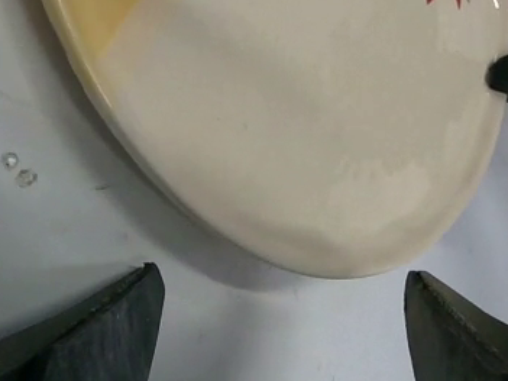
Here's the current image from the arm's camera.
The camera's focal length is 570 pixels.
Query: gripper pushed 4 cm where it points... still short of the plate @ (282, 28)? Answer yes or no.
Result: yes
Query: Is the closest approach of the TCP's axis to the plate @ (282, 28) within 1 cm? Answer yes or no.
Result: no
